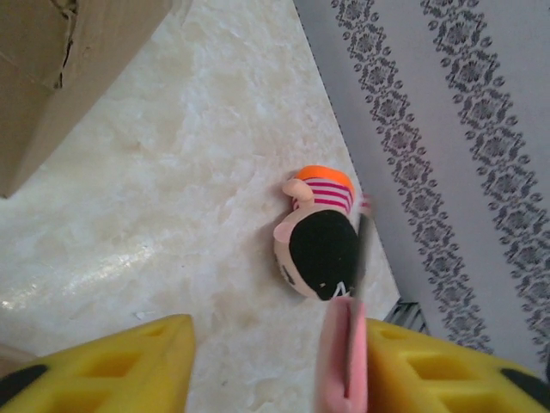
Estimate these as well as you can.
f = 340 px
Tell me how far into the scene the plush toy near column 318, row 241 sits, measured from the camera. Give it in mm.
368 mm

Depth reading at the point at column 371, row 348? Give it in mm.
76 mm

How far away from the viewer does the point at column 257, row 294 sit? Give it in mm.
386 mm

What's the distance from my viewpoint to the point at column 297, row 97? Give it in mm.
529 mm

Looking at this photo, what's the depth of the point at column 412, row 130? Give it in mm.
579 mm

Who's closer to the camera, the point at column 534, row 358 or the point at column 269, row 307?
the point at column 269, row 307

